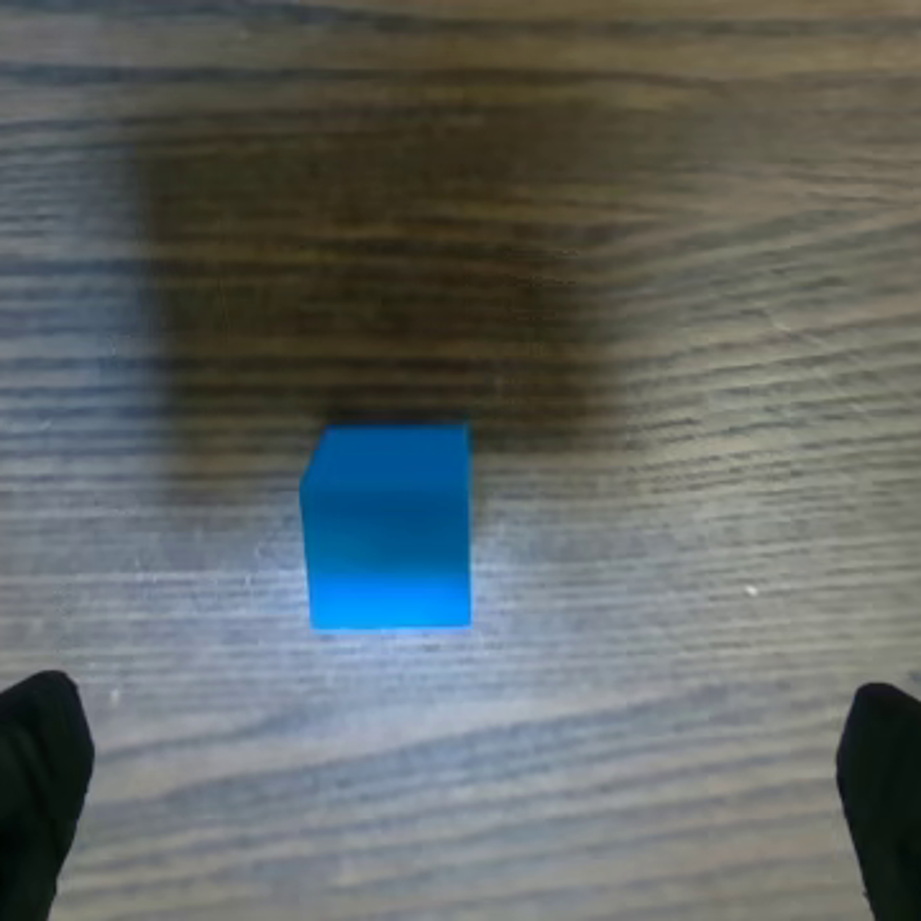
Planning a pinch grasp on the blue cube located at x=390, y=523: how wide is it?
2.5 cm
